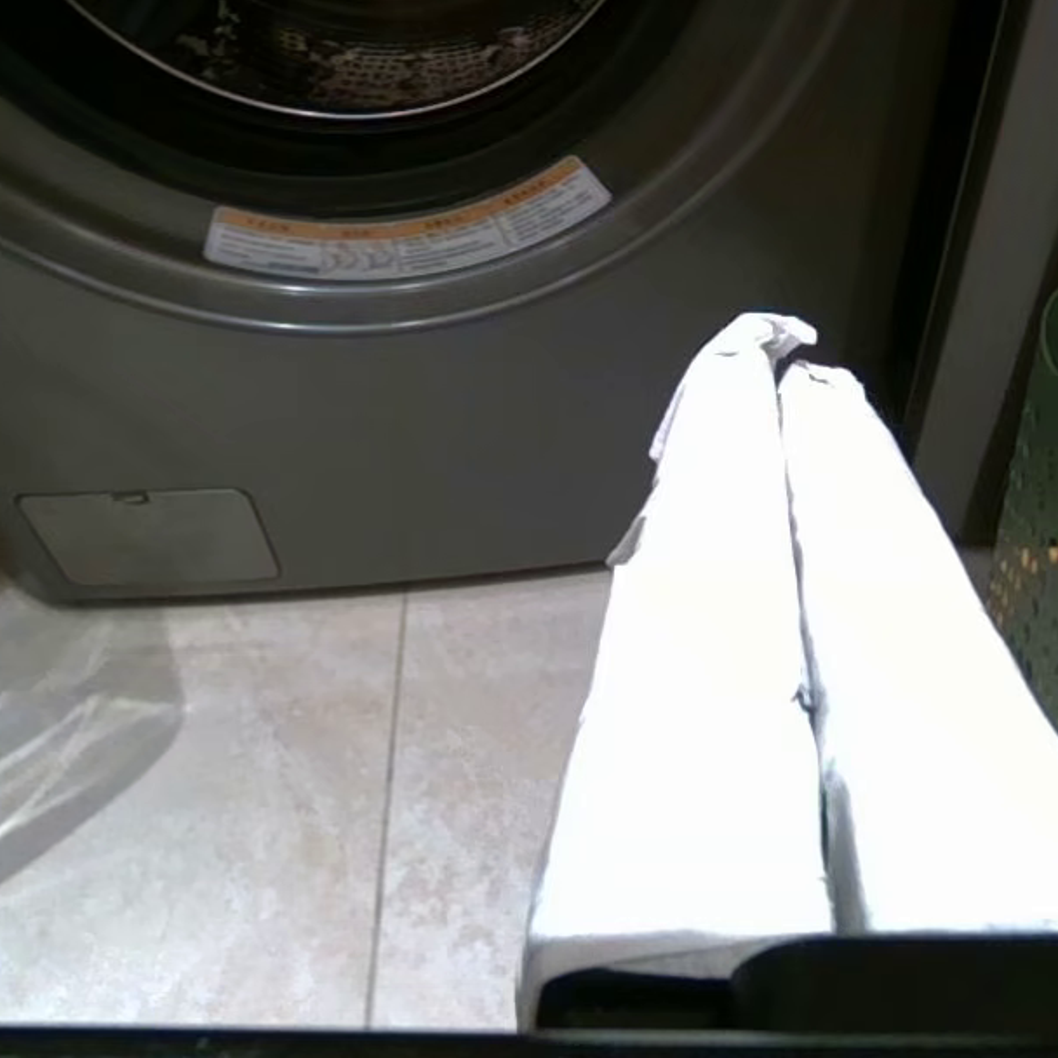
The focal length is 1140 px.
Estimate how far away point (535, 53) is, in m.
0.605
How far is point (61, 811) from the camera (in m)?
0.756
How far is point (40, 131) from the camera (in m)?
0.592
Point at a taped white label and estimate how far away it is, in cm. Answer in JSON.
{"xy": [441, 242], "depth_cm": 65.7}
